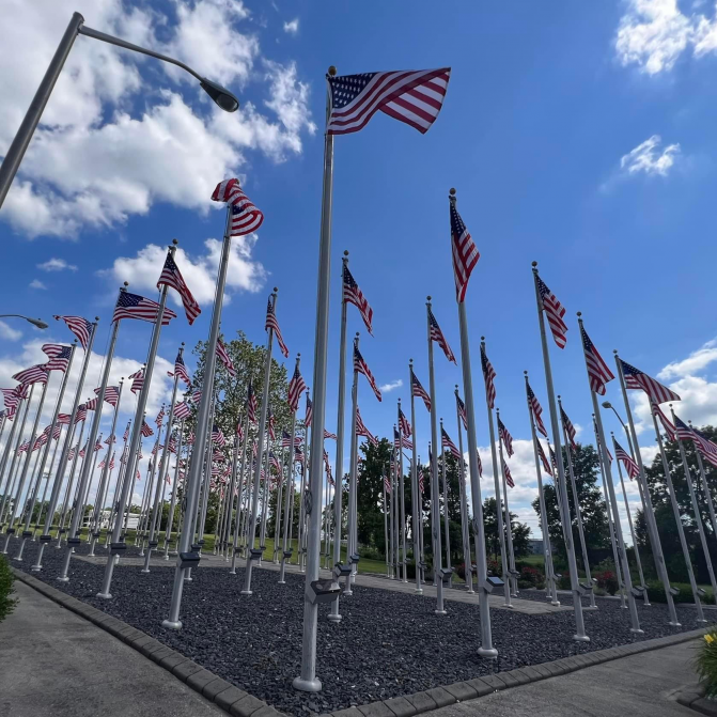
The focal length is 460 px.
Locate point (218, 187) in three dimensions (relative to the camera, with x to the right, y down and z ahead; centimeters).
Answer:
(-374, -455, 1243)

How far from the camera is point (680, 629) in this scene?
583 inches

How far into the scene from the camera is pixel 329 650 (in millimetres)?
8179

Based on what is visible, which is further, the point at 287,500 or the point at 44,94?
the point at 287,500

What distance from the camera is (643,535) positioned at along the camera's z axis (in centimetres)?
4958

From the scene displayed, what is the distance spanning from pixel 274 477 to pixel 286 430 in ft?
31.8

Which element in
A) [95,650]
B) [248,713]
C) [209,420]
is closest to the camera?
[248,713]

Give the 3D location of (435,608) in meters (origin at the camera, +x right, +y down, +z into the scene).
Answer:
(2.58, 8.40, 15.17)

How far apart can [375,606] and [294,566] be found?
1621 centimetres

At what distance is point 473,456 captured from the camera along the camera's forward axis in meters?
9.62

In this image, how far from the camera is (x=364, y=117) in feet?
26.2

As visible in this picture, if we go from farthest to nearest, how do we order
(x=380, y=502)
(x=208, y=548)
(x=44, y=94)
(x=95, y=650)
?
(x=380, y=502) > (x=208, y=548) > (x=95, y=650) > (x=44, y=94)

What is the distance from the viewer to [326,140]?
28.6 feet

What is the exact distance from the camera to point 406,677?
21.9 feet

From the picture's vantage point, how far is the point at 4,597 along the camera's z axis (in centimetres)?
728

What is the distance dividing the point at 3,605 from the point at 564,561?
168ft

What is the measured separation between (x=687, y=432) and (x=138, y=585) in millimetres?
21842

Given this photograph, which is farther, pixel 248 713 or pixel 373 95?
pixel 373 95

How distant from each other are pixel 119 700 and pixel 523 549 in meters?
50.2

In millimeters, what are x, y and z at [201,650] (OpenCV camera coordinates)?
(-2581, 4800, 7386)

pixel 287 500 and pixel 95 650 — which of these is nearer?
pixel 95 650

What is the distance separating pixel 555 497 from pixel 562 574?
21.5 meters

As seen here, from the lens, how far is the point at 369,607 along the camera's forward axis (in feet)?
46.5
